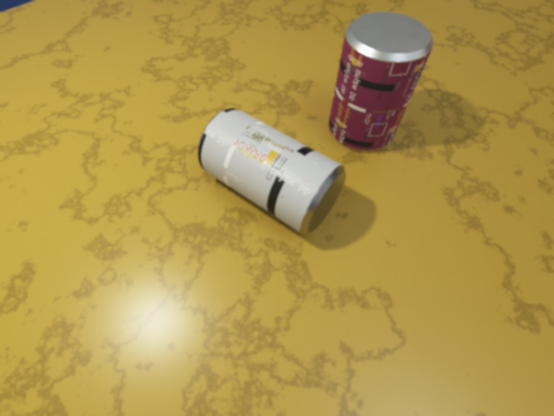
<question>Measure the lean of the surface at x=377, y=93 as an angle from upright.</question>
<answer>0 deg</answer>
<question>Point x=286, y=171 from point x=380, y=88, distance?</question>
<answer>11.4 cm</answer>
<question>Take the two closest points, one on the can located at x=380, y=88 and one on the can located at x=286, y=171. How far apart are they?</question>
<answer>6.0 cm</answer>
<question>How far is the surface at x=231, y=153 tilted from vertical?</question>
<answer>48 deg</answer>
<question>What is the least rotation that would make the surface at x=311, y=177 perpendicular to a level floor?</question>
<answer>76 deg</answer>
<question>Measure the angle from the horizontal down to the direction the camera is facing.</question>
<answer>57 deg</answer>
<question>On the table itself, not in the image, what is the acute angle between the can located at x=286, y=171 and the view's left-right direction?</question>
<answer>37 deg</answer>
